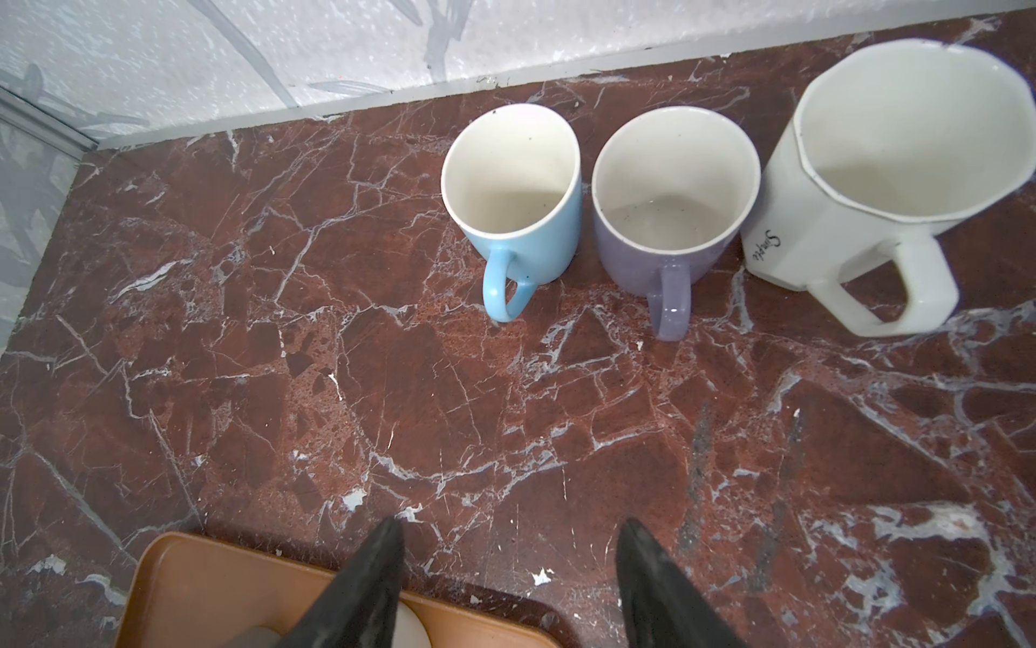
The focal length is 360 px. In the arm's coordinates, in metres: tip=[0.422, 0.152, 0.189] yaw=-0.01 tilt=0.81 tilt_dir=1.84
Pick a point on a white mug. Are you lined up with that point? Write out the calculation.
White mug: at (908, 142)
Going straight down, the gripper lands at: (570, 480)
Error right in the picture ≈ 0.191 m
Error up in the picture ≈ 0.162 m
Picture right, in the arm's axes = (cos(yaw), sin(yaw)) = (cos(-0.01), sin(-0.01)) = (1.000, -0.010)
Picture up, in the arm's axes = (-sin(yaw), cos(yaw)) = (0.010, 1.000)
Move = error right · picture right + error up · picture up = 0.191 · (1.000, -0.010) + 0.162 · (0.010, 1.000) = (0.193, 0.160) m
New position = tip + move = (0.422, 0.152) + (0.193, 0.160) = (0.615, 0.312) m
Length of the move = √(0.193² + 0.160²) = 0.251 m
Lined up (within 0.02 m)? 0.251 ≥ 0.02, so no
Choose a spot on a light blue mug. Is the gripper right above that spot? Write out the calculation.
Light blue mug: at (512, 179)
Going straight down, the gripper lands at: (570, 480)
Error right in the picture ≈ -0.024 m
Error up in the picture ≈ 0.196 m
Picture right, in the arm's axes = (cos(yaw), sin(yaw)) = (cos(-0.01), sin(-0.01)) = (1.000, -0.010)
Picture up, in the arm's axes = (-sin(yaw), cos(yaw)) = (0.010, 1.000)
Move = error right · picture right + error up · picture up = -0.024 · (1.000, -0.010) + 0.196 · (0.010, 1.000) = (-0.022, 0.196) m
New position = tip + move = (0.422, 0.152) + (-0.022, 0.196) = (0.400, 0.348) m
Length of the move = √((-0.022)² + 0.196²) = 0.197 m
Lined up (within 0.02 m)? 0.197 ≥ 0.02, so no
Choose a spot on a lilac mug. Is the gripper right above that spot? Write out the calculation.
Lilac mug: at (674, 185)
Going straight down, the gripper lands at: (570, 480)
Error right in the picture ≈ 0.089 m
Error up in the picture ≈ 0.188 m
Picture right, in the arm's axes = (cos(yaw), sin(yaw)) = (cos(-0.01), sin(-0.01)) = (1.000, -0.010)
Picture up, in the arm's axes = (-sin(yaw), cos(yaw)) = (0.010, 1.000)
Move = error right · picture right + error up · picture up = 0.089 · (1.000, -0.010) + 0.188 · (0.010, 1.000) = (0.091, 0.187) m
New position = tip + move = (0.422, 0.152) + (0.091, 0.187) = (0.513, 0.339) m
Length of the move = √(0.091² + 0.187²) = 0.208 m
Lined up (within 0.02 m)? 0.208 ≥ 0.02, so no
